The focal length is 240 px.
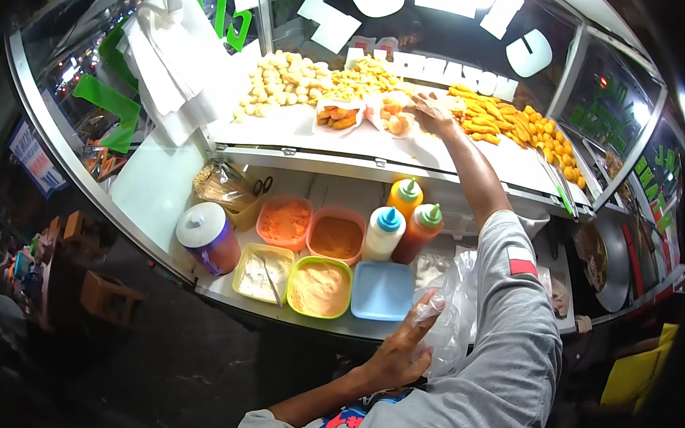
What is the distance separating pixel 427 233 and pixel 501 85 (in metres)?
0.730

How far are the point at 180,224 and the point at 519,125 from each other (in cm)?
105.0

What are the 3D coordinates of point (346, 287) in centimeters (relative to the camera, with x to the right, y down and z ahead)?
(1.0, 16.2, 51.7)

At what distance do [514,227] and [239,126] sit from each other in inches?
26.54

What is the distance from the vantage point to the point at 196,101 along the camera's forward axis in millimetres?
371

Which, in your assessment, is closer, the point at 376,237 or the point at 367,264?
the point at 376,237

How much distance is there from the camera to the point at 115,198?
27.7 centimetres

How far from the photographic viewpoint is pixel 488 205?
31.4 centimetres

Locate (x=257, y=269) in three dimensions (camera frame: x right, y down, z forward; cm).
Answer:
(-20.0, 13.3, 53.9)

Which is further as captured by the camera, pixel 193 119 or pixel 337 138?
pixel 337 138

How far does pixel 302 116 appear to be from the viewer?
633 millimetres

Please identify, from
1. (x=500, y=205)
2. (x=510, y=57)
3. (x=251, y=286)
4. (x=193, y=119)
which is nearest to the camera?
(x=500, y=205)

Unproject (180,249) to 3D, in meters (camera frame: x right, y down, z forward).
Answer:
(-0.389, 0.087, 0.483)

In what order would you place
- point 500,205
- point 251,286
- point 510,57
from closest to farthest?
point 500,205 → point 251,286 → point 510,57

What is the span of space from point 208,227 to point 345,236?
32.4 centimetres

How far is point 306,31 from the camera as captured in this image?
103.2 centimetres

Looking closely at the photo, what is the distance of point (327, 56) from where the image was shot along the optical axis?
0.839 meters

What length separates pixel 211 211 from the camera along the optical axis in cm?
47.6

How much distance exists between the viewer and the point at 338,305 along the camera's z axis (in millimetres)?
496

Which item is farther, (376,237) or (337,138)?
(337,138)

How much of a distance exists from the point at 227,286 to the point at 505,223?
602mm

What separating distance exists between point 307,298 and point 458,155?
421 mm

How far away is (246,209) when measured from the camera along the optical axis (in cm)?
58.1
